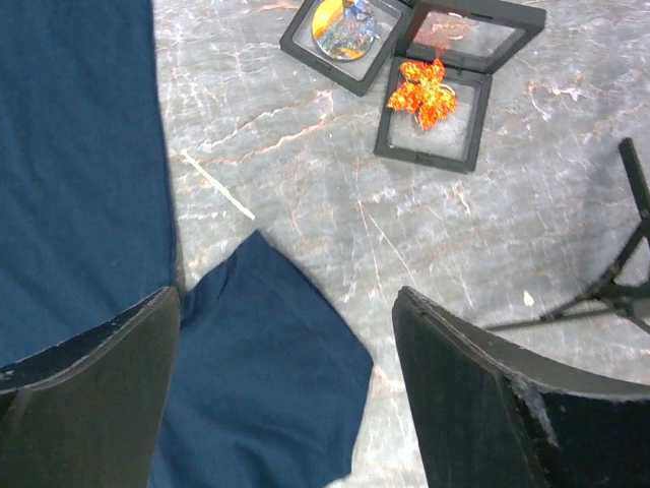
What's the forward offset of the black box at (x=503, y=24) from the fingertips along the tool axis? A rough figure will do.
17cm
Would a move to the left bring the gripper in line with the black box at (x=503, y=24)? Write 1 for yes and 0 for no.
0
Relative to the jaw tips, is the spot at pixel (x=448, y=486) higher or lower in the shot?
lower
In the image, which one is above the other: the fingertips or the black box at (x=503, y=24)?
the black box at (x=503, y=24)
